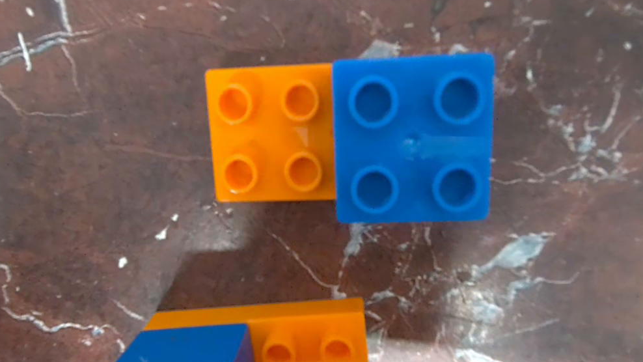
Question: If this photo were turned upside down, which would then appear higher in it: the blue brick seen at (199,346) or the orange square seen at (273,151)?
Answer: the blue brick

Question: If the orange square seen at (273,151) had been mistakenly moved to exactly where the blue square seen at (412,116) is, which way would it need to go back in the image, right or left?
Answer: left

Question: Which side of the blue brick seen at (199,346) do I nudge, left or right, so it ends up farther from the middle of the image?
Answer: right

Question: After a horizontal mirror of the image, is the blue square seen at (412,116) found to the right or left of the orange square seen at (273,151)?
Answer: left

